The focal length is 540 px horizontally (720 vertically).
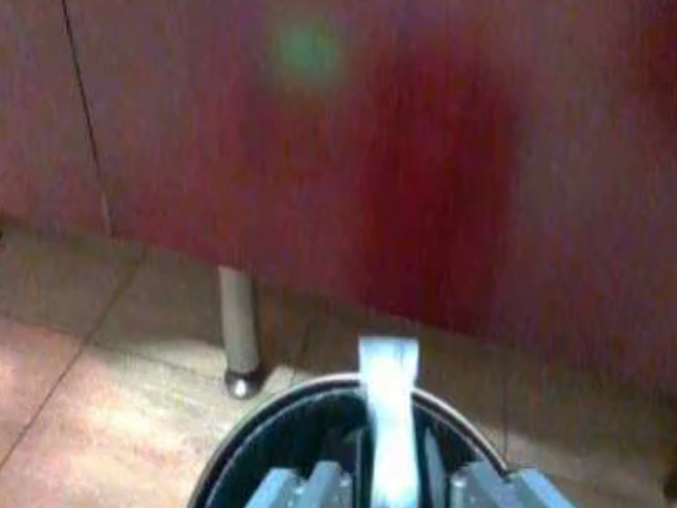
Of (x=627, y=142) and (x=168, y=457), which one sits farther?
(x=168, y=457)

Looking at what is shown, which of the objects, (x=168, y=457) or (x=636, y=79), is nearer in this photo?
(x=636, y=79)

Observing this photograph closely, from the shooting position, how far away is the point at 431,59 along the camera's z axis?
0.428 meters

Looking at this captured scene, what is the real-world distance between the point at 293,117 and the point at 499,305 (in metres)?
0.231

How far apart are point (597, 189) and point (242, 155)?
12.28 inches

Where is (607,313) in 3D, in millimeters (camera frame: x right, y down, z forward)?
(247, 41, 481)

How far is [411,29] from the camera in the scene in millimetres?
422

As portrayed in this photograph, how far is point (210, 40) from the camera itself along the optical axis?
0.470 meters

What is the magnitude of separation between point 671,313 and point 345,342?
0.440 metres

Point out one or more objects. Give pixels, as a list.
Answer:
- thin white trash strip (390,425)

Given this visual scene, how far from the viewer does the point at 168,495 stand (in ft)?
2.075

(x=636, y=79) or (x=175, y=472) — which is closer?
(x=636, y=79)

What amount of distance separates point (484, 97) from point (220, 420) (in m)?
0.457

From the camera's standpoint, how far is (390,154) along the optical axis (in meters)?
0.470

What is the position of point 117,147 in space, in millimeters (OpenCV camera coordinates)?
(-214, -77, 541)

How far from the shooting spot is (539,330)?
1.660 feet

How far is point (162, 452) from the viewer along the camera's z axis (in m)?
0.666

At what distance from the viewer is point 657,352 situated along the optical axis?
19.11 inches
